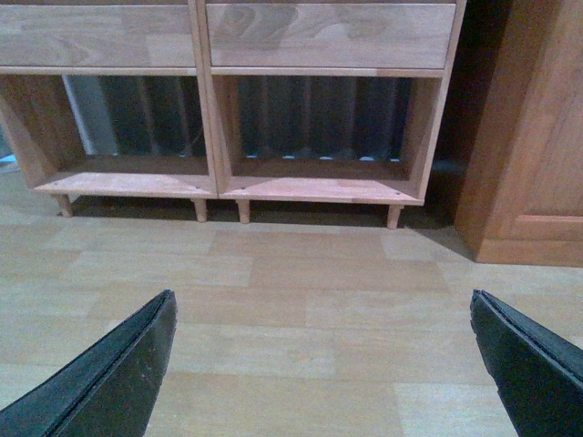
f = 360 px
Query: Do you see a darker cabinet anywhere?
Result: yes
